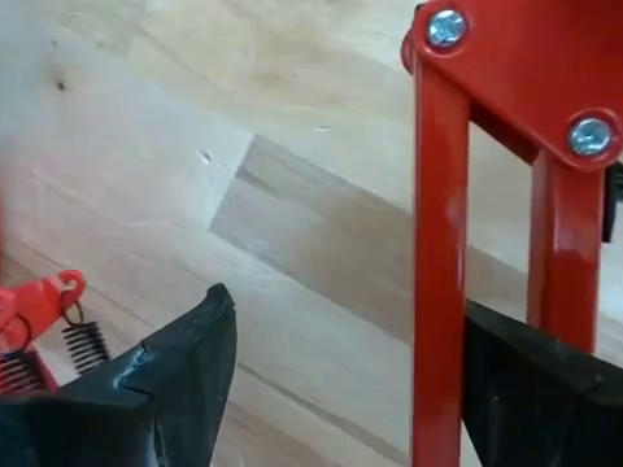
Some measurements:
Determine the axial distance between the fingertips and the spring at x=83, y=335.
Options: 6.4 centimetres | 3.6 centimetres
6.4 centimetres
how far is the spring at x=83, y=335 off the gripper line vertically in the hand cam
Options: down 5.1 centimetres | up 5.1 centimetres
down 5.1 centimetres
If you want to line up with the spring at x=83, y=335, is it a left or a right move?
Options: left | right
left
